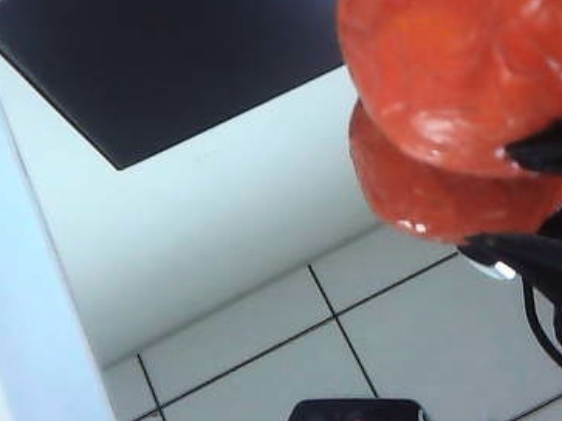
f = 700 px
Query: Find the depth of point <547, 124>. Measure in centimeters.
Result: 13.9
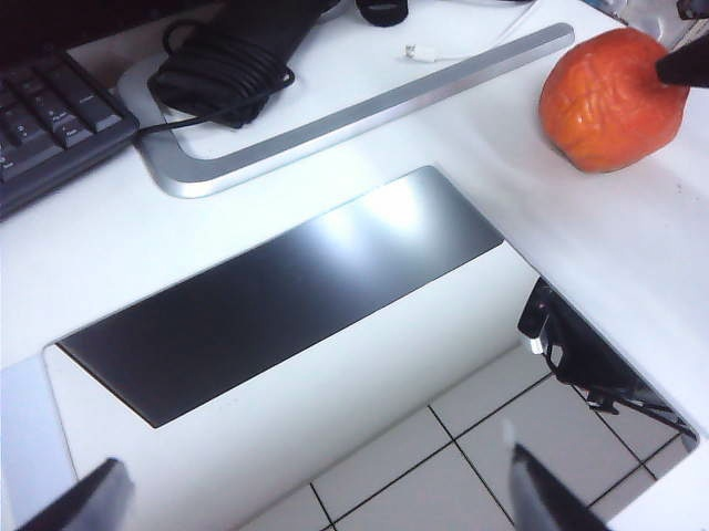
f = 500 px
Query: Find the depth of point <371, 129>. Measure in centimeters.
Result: 33.3
